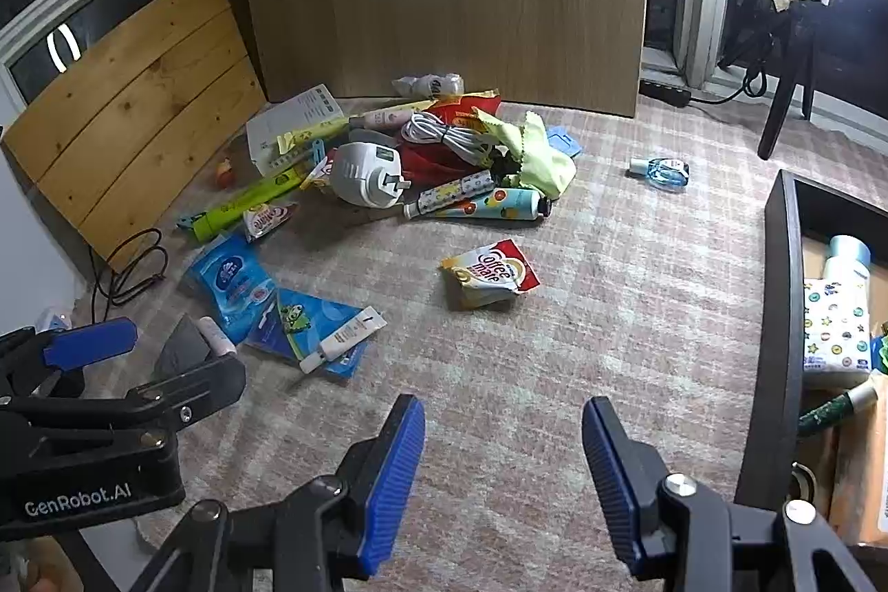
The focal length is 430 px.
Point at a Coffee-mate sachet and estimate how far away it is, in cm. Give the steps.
Location: (491, 274)
Edge pixels: (459, 284), (527, 262)
Size in pixels = √((527 - 459)² + (284 - 262)²) = 71 px
Physical size ≈ 5.3 cm
Depth = focal length × physical size / size in pixels = 430 × 5.3 / 71 = 32.1 cm
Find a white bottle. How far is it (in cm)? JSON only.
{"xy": [842, 264], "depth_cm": 25.3}
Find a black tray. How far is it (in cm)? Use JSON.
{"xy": [773, 319], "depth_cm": 24.8}
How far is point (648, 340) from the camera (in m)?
0.271
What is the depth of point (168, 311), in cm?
33.0
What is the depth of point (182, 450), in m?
0.248
